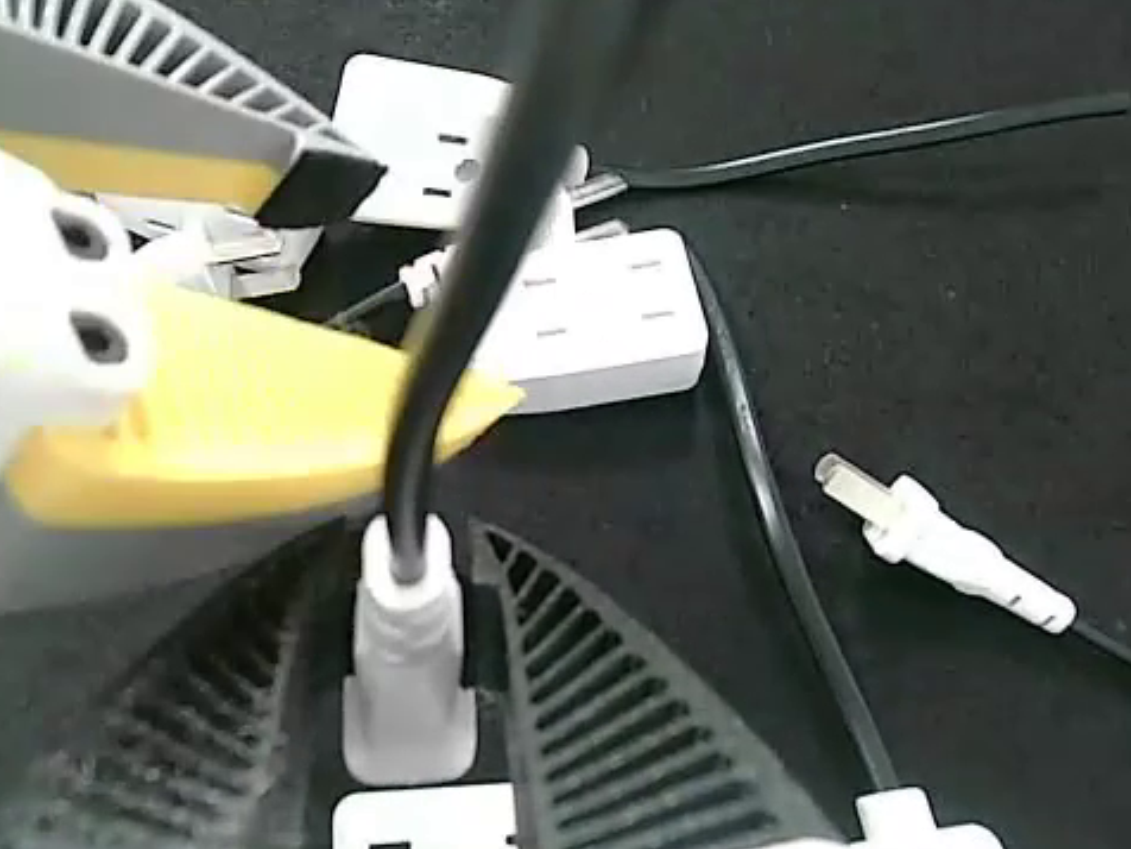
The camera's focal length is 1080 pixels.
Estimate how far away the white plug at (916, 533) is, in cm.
20.3
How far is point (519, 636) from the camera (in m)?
0.112
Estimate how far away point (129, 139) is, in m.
0.133
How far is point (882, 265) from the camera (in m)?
0.246
